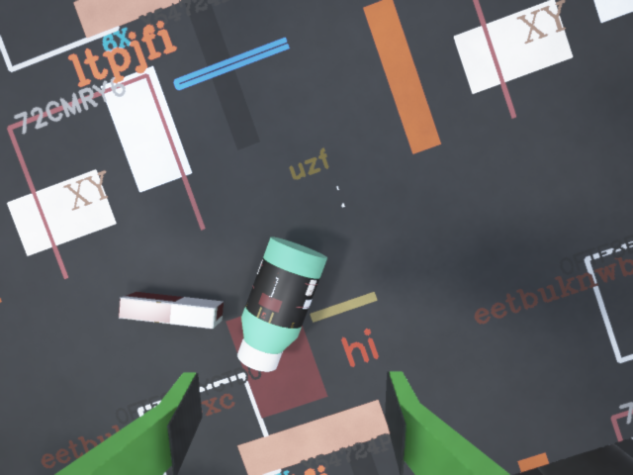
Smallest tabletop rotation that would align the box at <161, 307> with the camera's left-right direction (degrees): 6 degrees
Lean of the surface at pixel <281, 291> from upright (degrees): 90 degrees
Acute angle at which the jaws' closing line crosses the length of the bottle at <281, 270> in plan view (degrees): 69 degrees
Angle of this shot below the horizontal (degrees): 87 degrees
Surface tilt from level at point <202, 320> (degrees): 0 degrees
